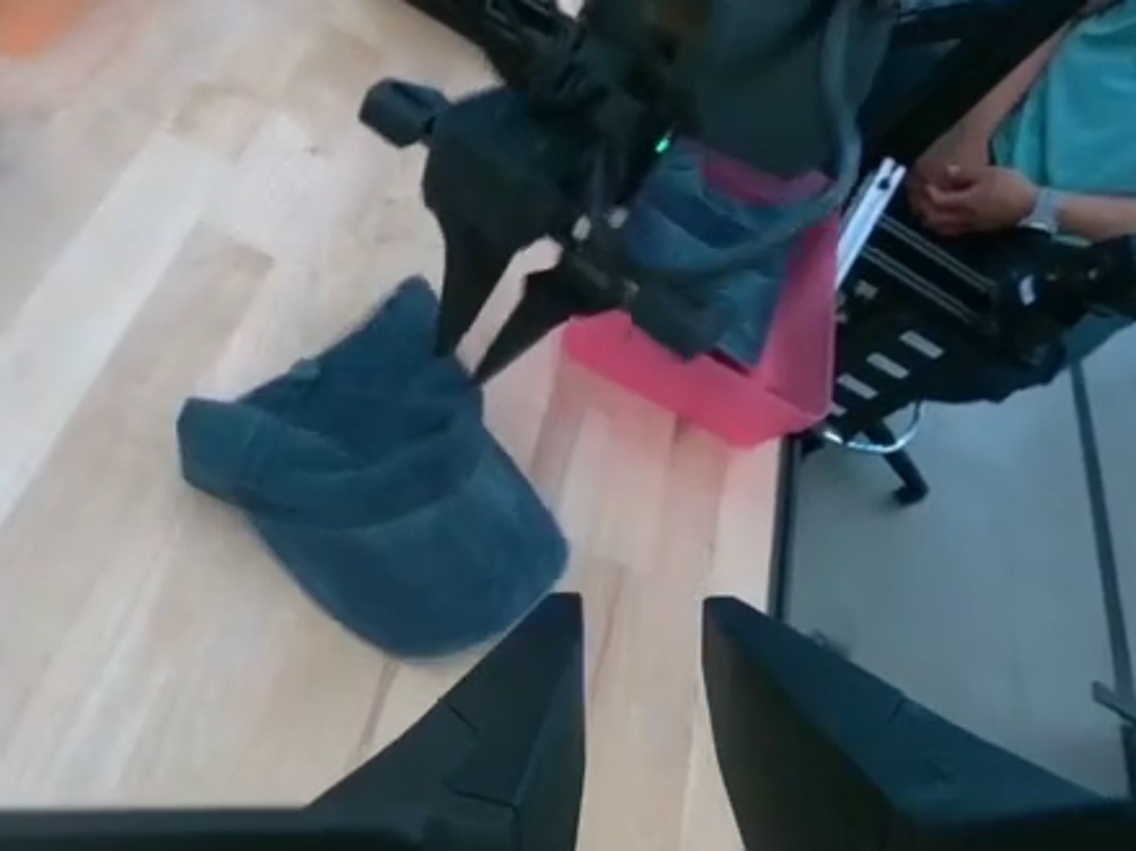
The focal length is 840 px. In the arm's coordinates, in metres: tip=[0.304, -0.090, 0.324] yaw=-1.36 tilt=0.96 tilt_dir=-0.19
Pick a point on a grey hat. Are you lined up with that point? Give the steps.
Grey hat: at (360, 464)
Going straight down, the gripper lands at: (213, 839)
Error right in the picture ~ 0.029 m
Error up in the picture ~ 0.170 m
Picture right, in the arm's axes = (cos(yaw), sin(yaw)) = (cos(-1.36), sin(-1.36)) = (0.209, -0.978)
Picture up, in the arm's axes = (-sin(yaw), cos(yaw)) = (0.978, 0.209)
Move = error right * picture right + error up * picture up = 0.029 * (0.209, -0.978) + 0.170 * (0.978, 0.209) = (0.172, 0.007) m
Target = tip + move = (0.304, -0.090) + (0.172, 0.007) = (0.476, -0.083) m
Length of the move = sqrt(0.172**2 + 0.007**2) = 0.172 m
Lined up (within 0.02 m)? 0.172 >= 0.02, so no
